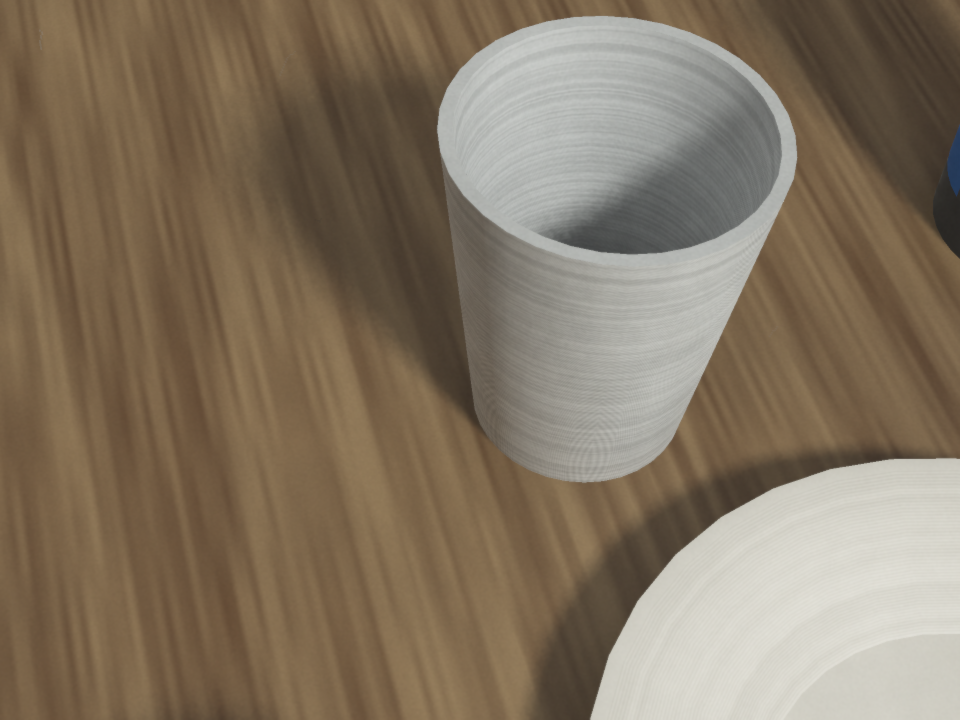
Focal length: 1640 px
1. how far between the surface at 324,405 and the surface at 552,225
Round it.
3 inches
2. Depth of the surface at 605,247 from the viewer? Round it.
15 inches
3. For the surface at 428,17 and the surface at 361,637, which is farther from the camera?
the surface at 428,17
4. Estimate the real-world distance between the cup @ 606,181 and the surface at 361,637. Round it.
5 inches
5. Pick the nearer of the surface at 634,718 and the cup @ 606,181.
the surface at 634,718
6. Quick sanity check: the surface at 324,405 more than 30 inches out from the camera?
no
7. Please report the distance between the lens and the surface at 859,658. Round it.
14 inches
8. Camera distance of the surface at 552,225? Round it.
15 inches
